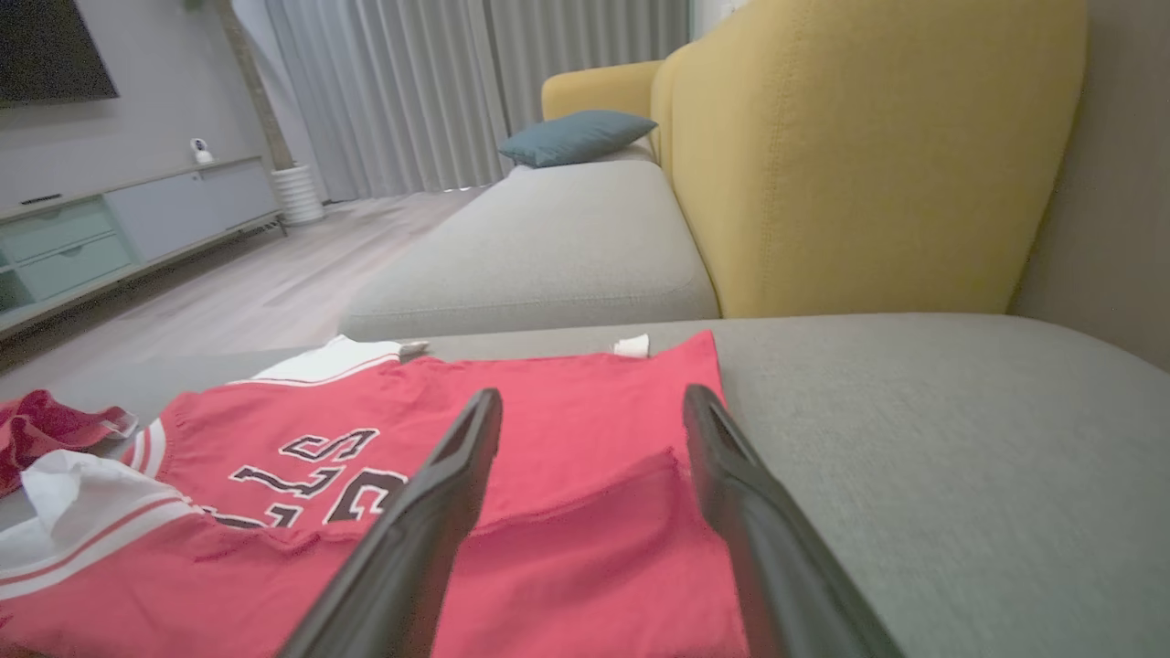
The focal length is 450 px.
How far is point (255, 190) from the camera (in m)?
2.63
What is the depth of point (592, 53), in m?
3.18
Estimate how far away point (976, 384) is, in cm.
29.2
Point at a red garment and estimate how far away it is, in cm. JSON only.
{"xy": [590, 577], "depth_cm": 18.5}
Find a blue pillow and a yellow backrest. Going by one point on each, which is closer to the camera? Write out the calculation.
Blue pillow: at (590, 133), depth ≈ 157.6 cm
Yellow backrest: at (863, 117), depth ≈ 40.8 cm
Depths: 40.8 < 157.6
Closer to the camera: yellow backrest
